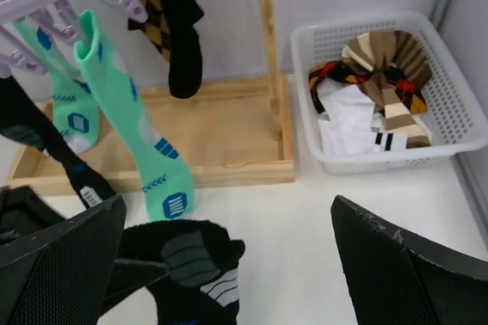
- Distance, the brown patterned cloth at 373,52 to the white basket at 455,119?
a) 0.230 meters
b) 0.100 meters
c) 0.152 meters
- a
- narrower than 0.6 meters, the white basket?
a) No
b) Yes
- b
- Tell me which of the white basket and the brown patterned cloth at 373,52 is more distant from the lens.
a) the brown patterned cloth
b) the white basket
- a
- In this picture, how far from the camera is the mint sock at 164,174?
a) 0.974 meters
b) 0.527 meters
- b
